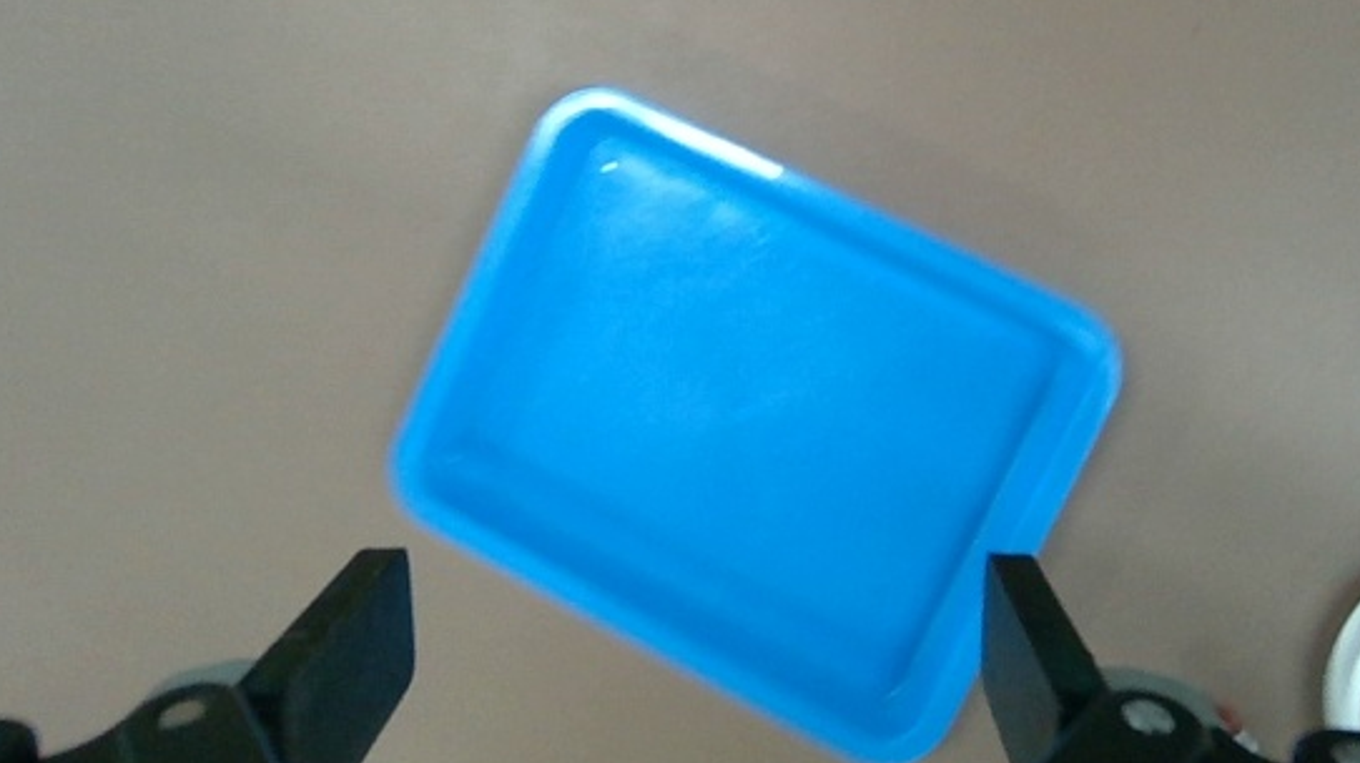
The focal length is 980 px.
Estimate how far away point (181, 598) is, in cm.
58.6
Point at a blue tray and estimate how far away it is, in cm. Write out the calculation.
Position in the image: (741, 415)
Edge pixels: (637, 641), (856, 203)
Apparent span = sqrt((856 - 637)^2 + (641 - 203)^2) = 490 px
Physical span: about 26.3 cm
Depth = focal length * physical span / apparent span = 980 * 26.3 / 490 = 52.6 cm
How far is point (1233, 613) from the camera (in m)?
0.511
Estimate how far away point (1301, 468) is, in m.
0.507
